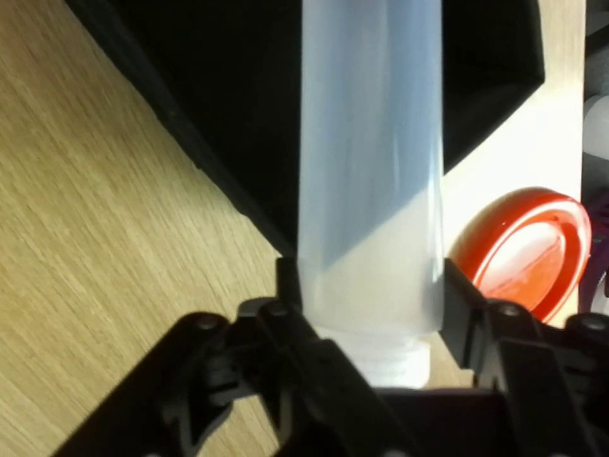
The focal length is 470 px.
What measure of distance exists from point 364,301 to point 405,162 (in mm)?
45

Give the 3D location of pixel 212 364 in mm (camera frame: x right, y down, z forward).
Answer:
(-22, 32, 107)

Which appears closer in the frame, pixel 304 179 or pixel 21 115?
pixel 304 179

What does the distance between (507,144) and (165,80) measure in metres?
0.24

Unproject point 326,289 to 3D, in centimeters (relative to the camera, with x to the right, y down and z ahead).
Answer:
(0.7, 1.9, 14.7)

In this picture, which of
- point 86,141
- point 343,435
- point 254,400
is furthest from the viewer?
point 254,400

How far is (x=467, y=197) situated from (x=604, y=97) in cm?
34.8

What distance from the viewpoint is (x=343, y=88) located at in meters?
0.14

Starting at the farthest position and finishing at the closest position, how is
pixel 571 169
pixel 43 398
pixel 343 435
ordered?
pixel 571 169, pixel 43 398, pixel 343 435

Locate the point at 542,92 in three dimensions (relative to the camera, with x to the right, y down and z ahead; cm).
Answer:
(15.0, -8.6, 30.2)

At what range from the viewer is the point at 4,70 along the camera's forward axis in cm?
16.6

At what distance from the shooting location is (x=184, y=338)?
0.359 ft

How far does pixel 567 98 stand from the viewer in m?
0.32

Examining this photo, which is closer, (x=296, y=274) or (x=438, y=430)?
(x=438, y=430)

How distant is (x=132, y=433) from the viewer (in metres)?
0.08

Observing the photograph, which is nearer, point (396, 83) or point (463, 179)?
point (396, 83)

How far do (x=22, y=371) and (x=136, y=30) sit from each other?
165 millimetres

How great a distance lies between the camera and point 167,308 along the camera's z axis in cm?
23.9

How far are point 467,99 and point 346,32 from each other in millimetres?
82

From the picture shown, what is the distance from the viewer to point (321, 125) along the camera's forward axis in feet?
0.48

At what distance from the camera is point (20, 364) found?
214 mm

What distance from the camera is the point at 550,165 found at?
0.34 metres

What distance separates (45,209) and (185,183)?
60 millimetres
